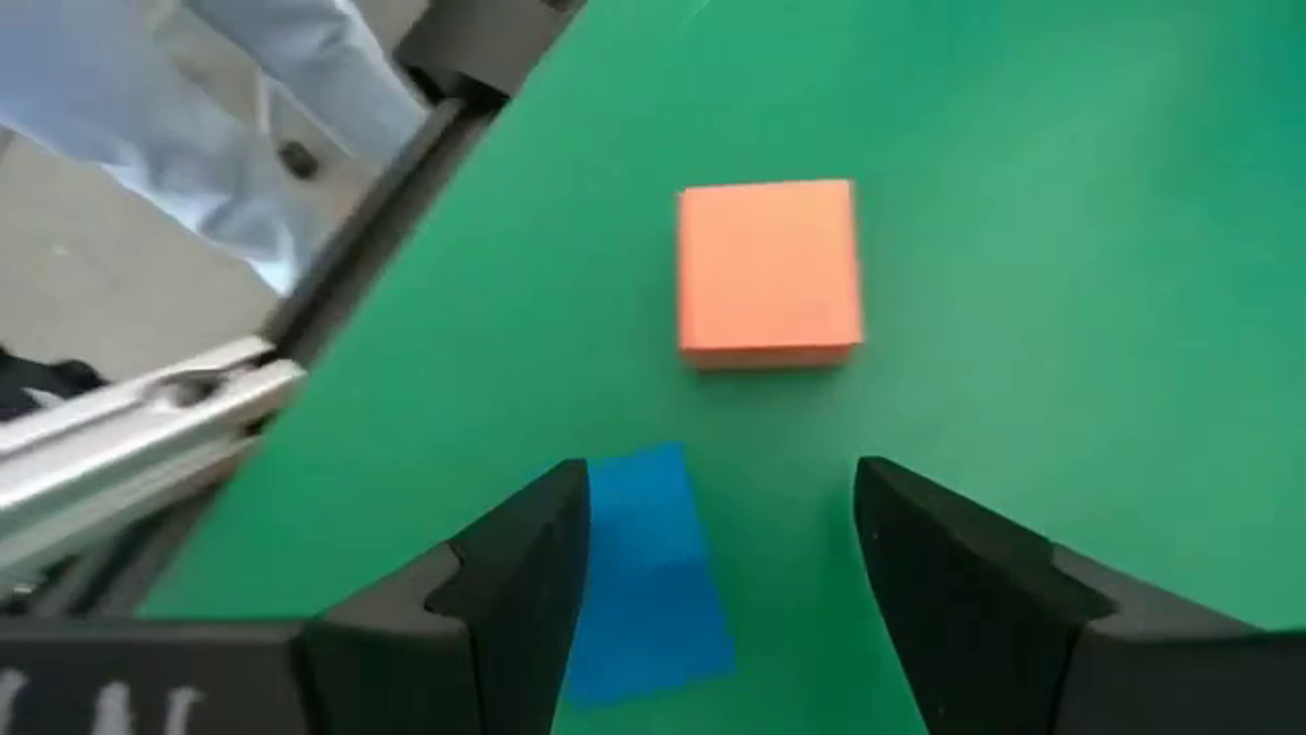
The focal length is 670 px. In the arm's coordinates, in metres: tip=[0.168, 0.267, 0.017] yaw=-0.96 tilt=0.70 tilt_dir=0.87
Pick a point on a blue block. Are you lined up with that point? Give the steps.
Blue block: at (651, 576)
Going straight down, the gripper lands at: (729, 497)
Error right in the image ≈ -0.014 m
Error up in the image ≈ -0.015 m
Image right, in the arm's axes = (cos(yaw), sin(yaw)) = (cos(-0.96), sin(-0.96)) = (0.574, -0.819)
Image up, in the arm's axes = (-sin(yaw), cos(yaw)) = (0.819, 0.574)
Move = error right · image right + error up · image up = -0.014 · (0.574, -0.819) + (-0.015) · (0.819, 0.574) = (-0.020, 0.003) m
New position = tip + move = (0.168, 0.267) + (-0.020, 0.003) = (0.148, 0.270) m
Distance to move = √((-0.020)² + 0.003²) = 0.02022 m
Lined up (within 0.02 m)? 0.02022 ≥ 0.02, so no
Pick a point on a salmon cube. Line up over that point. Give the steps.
Salmon cube: at (770, 270)
Going straight down, the gripper lands at: (729, 497)
Error right in the image ≈ 0.010 m
Error up in the image ≈ 0.037 m
Image right, in the arm's axes = (cos(yaw), sin(yaw)) = (cos(-0.96), sin(-0.96)) = (0.574, -0.819)
Image up, in the arm's axes = (-sin(yaw), cos(yaw)) = (0.819, 0.574)
Move = error right · image right + error up · image up = 0.010 · (0.574, -0.819) + 0.037 · (0.819, 0.574) = (0.036, 0.013) m
New position = tip + move = (0.168, 0.267) + (0.036, 0.013) = (0.204, 0.280) m
Distance to move = √(0.036² + 0.013²) = 0.038 m
Lined up already (within 0.02 m)? 0.038 ≥ 0.02, so no
